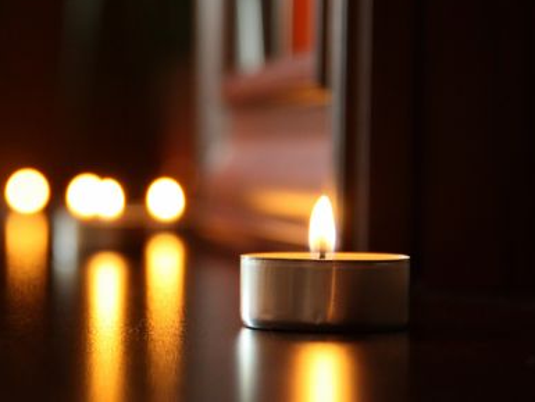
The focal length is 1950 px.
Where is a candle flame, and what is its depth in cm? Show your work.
Pixel: (323, 228)
Endpoints: (321, 258), (323, 195)
Apparent span = sqrt((323 - 321)**2 + (258 - 195)**2) = 63 px
Real span ~ 1.5 cm
Depth = focal length * real span / apparent span = 1950 * 1.5 / 63 = 46.4 cm
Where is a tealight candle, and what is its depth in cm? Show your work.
Pixel: (324, 285)
Endpoints: (241, 284), (407, 287)
Apparent span = sqrt((407 - 241)**2 + (287 - 284)**2) = 166 px
Real span ~ 3.7 cm
Depth = focal length * real span / apparent span = 1950 * 3.7 / 166 = 43.5 cm
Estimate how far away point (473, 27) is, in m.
0.565
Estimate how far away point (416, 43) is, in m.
0.578
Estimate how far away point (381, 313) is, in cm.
43.4
